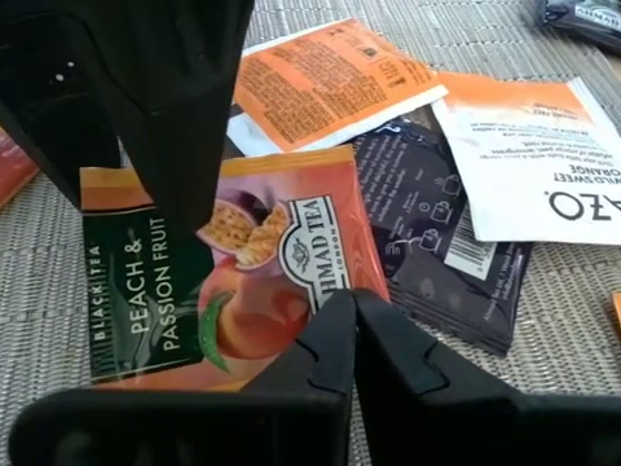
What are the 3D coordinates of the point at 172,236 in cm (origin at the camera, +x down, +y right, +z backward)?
(0.1, -3.6, -10.8)

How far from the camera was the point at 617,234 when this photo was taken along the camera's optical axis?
122 millimetres

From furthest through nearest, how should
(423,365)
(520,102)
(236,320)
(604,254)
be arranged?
(520,102), (604,254), (236,320), (423,365)

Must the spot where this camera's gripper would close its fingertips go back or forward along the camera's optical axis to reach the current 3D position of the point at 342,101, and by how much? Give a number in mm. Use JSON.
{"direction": "forward", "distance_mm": 40}

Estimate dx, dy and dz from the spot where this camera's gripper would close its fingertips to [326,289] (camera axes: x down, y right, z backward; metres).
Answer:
(-0.006, -0.006, 0.002)

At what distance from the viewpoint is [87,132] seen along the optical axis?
0.358 feet

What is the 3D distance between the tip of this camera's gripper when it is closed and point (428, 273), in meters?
0.025

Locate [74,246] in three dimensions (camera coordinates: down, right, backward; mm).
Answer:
(4, -66, -116)

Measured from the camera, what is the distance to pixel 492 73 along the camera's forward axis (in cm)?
16.9

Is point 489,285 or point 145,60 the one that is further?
point 489,285

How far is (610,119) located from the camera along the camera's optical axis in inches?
6.22

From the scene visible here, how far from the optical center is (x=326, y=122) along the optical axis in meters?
0.143

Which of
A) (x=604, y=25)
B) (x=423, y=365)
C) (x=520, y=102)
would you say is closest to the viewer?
(x=423, y=365)

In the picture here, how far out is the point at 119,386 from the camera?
0.094 m

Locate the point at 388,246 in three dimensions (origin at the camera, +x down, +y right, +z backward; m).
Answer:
(0.004, 0.022, -0.118)

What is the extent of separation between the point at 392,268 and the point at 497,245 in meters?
0.032

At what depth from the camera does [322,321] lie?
8.4 centimetres

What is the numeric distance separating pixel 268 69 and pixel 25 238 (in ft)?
0.325

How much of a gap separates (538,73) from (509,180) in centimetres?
7.2

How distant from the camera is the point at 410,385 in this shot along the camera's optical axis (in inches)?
2.37

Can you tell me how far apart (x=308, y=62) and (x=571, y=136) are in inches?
3.82

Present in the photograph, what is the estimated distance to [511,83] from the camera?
15.9 centimetres

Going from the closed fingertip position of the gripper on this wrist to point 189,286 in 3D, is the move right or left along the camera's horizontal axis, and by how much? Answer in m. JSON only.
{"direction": "left", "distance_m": 0.040}

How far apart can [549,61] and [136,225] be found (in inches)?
6.90

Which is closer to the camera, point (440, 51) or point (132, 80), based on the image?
point (132, 80)

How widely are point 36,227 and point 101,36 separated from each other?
2.76 inches

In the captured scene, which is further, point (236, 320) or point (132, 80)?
point (236, 320)
